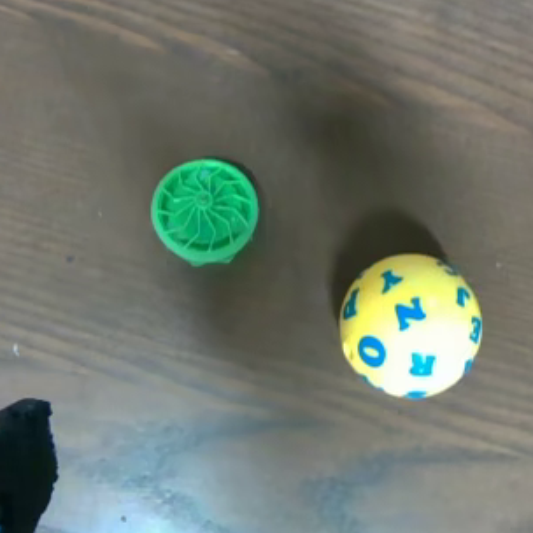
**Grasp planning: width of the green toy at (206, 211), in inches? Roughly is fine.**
2 inches

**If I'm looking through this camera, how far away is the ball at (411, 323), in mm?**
239 millimeters

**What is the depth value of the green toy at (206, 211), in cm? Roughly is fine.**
28 centimeters

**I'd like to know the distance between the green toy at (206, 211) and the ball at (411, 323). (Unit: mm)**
112 millimeters

